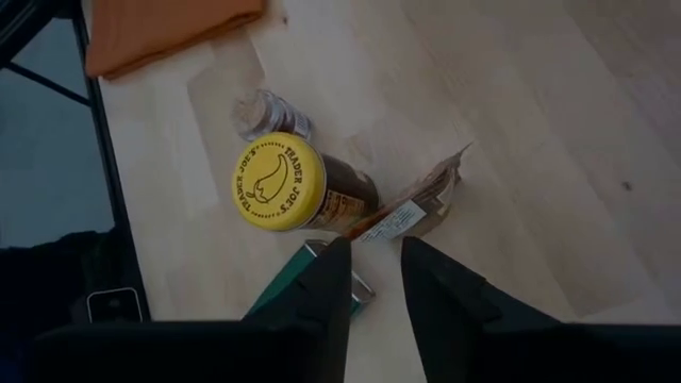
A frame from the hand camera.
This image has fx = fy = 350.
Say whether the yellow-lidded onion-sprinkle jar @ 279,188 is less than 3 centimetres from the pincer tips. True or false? False
